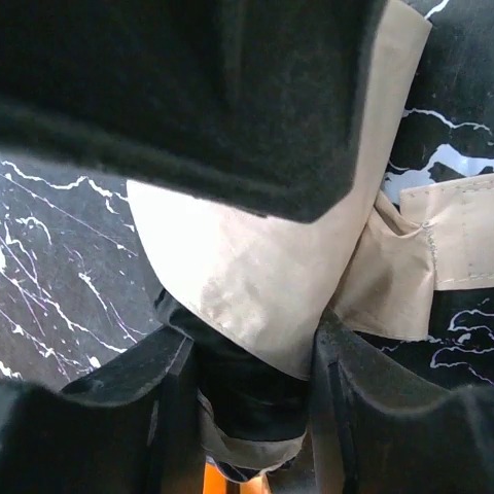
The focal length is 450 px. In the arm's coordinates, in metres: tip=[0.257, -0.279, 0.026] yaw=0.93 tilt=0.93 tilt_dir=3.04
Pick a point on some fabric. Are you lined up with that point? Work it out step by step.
Fabric: pixel (250, 268)
Going straight down, the gripper lands at: (283, 296)
Error right in the image ≈ 0.026 m (as if seen from straight overhead; perspective puts the point's pixel left of the landing spot)
Error up in the image ≈ 0.021 m
Image right, in the arm's axes = (cos(yaw), sin(yaw)) = (cos(0.93), sin(0.93)) = (0.598, 0.802)
Image up, in the arm's axes = (-sin(yaw), cos(yaw)) = (-0.802, 0.598)
Move = error right · image right + error up · image up = 0.026 · (0.598, 0.802) + 0.021 · (-0.802, 0.598) = (-0.001, 0.033) m
Target = tip + move = (0.257, -0.279) + (-0.001, 0.033) = (0.256, -0.246) m
Length of the move = √((-0.001)² + 0.033²) = 0.033 m
Lined up (within 0.02 m)? 0.033 ≥ 0.02, so no
